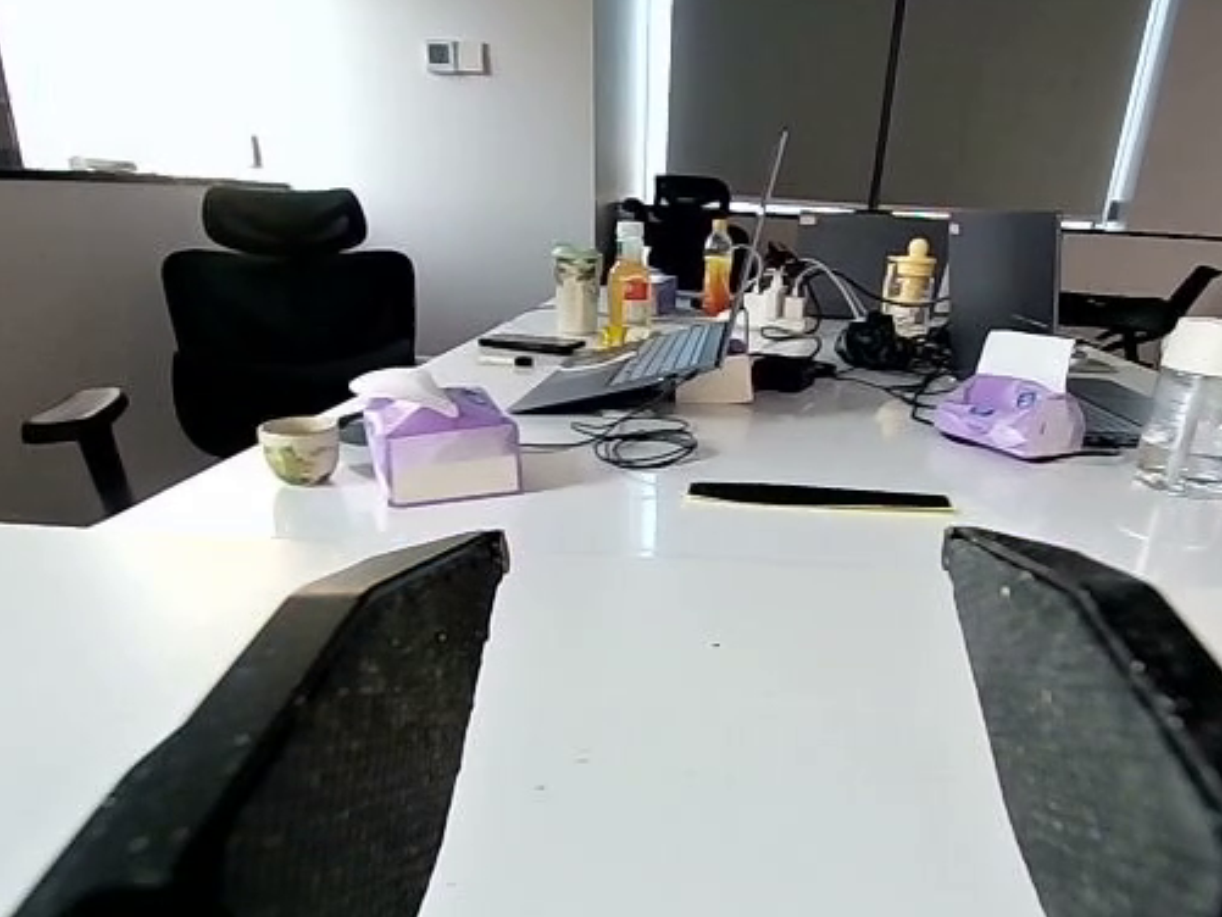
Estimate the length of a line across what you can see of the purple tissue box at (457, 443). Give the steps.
Physical size ≈ 10.6 cm
Edges: (370, 454), (518, 436)
Size in pixels = √((518 - 370)² + (454 - 436)²) = 149 px
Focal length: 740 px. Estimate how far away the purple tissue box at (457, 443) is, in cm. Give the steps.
Depth = focal length × physical size / size in pixels = 740 × 10.6 / 149 = 52.6 cm
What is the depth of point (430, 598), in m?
0.080
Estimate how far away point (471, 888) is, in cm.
24.5
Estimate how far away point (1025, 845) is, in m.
0.078
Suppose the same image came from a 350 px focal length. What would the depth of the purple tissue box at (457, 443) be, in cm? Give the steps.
Depth = focal length × physical size / size in pixels = 350 × 10.6 / 149 = 24.9 cm
